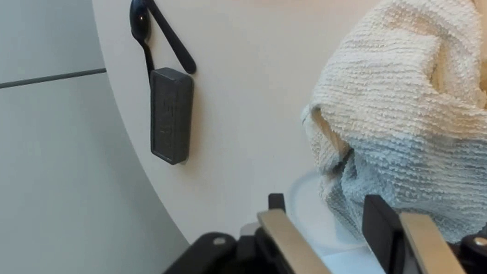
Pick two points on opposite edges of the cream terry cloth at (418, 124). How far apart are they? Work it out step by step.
Actual span ≈ 19.0 cm
Edge pixels: (346, 225), (482, 38)
Apparent span = √((482 − 346)² + (225 − 38)²) = 231 px
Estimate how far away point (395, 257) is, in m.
0.134
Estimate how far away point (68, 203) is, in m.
0.682
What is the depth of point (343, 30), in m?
0.315
